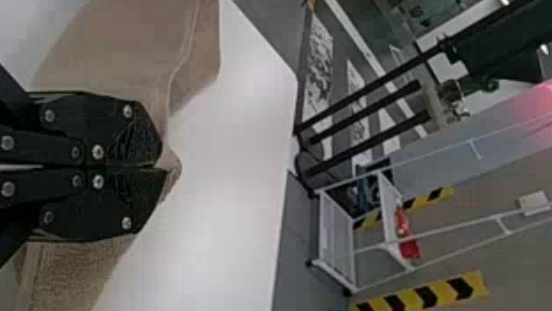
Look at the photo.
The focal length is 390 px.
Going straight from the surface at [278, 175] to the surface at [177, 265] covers 32.1 cm.
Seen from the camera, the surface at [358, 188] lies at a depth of 296.0 cm.
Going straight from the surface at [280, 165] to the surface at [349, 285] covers 175.3 cm.
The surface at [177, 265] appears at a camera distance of 48.1 cm.
